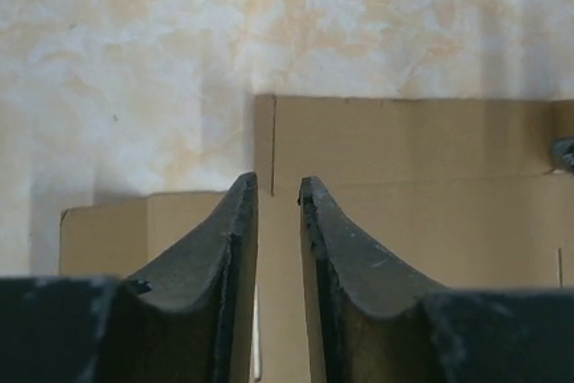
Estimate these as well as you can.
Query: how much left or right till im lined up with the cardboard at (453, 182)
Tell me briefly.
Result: Measured left/right from the fingertips, the cardboard at (453, 182) sits 12.5cm to the right.
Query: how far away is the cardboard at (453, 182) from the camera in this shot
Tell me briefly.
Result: The z-distance from the camera to the cardboard at (453, 182) is 38.4cm.
